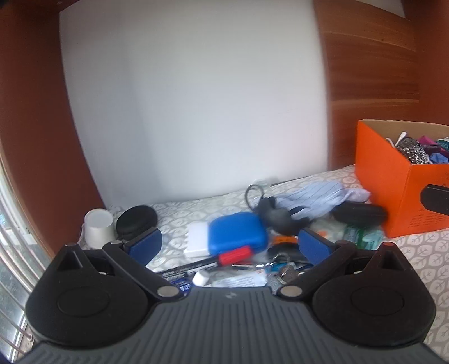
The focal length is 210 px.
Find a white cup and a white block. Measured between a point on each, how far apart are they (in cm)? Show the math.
White cup: at (98, 228), depth ≈ 23.8 cm
White block: at (196, 241), depth ≈ 22.8 cm
Gap across the image ≈ 13.8 cm
Depth gap = 23.8 − 22.8 = 1.0 cm
Total distance = √(gap across the image² + depth gap²) = √(13.8² + 1.0²) = 13.8 cm
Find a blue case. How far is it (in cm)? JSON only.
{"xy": [238, 232], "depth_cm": 21.7}
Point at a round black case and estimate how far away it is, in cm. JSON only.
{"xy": [136, 221], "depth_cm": 26.7}
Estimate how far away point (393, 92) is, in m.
0.316
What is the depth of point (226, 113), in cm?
34.2
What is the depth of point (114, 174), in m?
0.364
